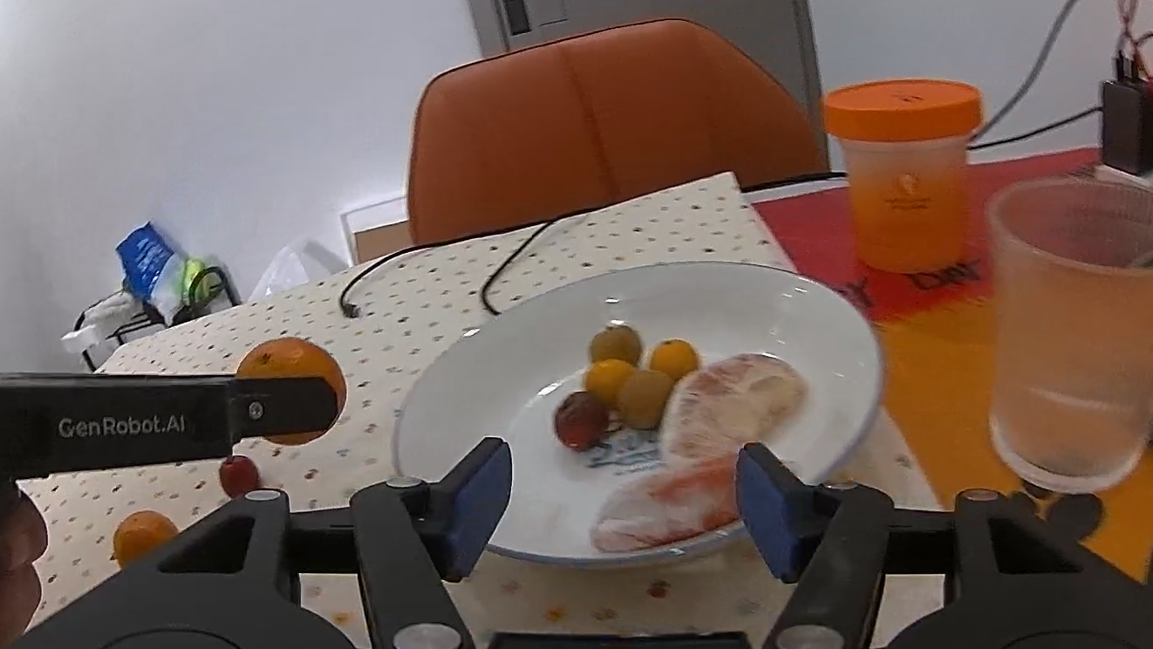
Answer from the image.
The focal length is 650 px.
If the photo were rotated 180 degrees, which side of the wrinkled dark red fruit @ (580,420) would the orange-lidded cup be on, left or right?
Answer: Left
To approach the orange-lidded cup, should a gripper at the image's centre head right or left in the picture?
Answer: Right
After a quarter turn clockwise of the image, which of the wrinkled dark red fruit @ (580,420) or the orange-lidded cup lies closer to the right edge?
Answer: The orange-lidded cup
